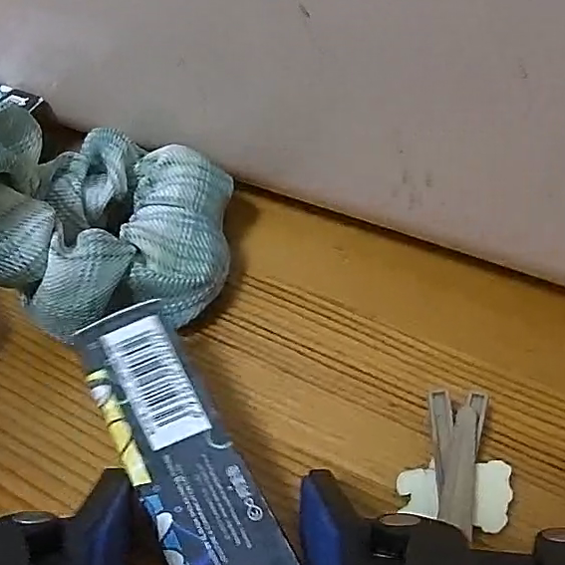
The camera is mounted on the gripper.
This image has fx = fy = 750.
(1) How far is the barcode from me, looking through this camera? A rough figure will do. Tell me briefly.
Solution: I'd say 15 centimetres.
